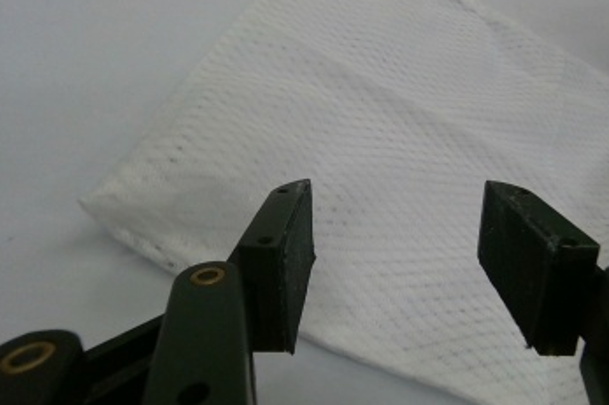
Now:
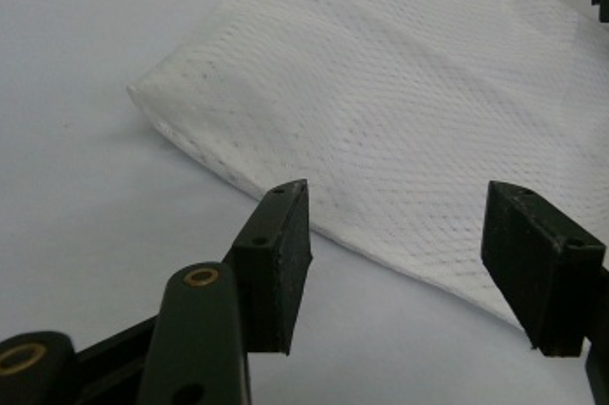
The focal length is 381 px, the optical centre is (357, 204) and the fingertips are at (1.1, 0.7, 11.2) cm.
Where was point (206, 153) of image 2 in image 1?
[173, 259]
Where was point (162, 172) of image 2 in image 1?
[123, 285]
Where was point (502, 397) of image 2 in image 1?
out of view
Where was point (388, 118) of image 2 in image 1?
[374, 188]
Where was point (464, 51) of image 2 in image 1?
[450, 102]
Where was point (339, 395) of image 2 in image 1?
out of view
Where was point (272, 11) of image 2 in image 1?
[245, 78]
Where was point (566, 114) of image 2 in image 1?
[557, 163]
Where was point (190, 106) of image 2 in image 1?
[153, 211]
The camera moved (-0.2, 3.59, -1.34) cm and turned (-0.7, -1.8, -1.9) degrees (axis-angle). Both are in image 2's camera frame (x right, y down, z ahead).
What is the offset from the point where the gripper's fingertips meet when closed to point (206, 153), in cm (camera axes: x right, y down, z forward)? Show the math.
In image 1: (173, 259)
Lens distortion: small
Without the rotation = (173, 259) rotated by (0.7, 1.8, 1.9) degrees = (186, 248)
Disparity in y = 248 − 153 = 95 px
Pixels from centre = 248 − 204 = 44 px
Depth = (focal length × move down − pixels from centre × move ahead) / disparity = (381 × 3.59 − 44 × (-1.34)) / 95 = (1367.79 − (-58.96)) / 95 = 1426.75 / 95 = 15.0 cm
Right of the camera = (x − centre x) × depth / focal length = (206 − 357) × 15.0 / 381 = -5.9 cm
Down from the camera = (y − centre y) × depth / focal length = (153 − 204) × 15.0 / 381 = -2.0 cm
From the fingertips = (right, down, depth) − fingertips = (-5.9, -2.0, 15.0) − (1.1, 0.7, 11.2) = (-7.0, -2.7, 3.8) cm
Is that point where the fingertips would close? no
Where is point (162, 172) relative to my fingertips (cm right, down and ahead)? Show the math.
In image 1: (123, 285)
Lens distortion: small
Without the rotation = (123, 285) rotated by (0.7, 1.8, 1.9) degrees = (137, 271)
Disparity in y = 271 − 172 = 99 px
Pixels from centre = 271 − 204 = 67 px
Depth = (focal length × move down − pixels from centre × move ahead) / disparity = (381 × 3.59 − 67 × (-1.34)) / 99 = (1367.79 − (-89.78)) / 99 = 1457.57 / 99 = 14.7 cm
Right of the camera = (x − centre x) × depth / focal length = (162 − 357) × 14.7 / 381 = -7.5 cm
Down from the camera = (y − centre y) × depth / focal length = (172 − 204) × 14.7 / 381 = -1.2 cm
From the fingertips = (right, down, depth) − fingertips = (-7.5, -1.2, 14.7) − (1.1, 0.7, 11.2) = (-8.6, -1.9, 3.5) cm
Is that point where the fingertips would close? no
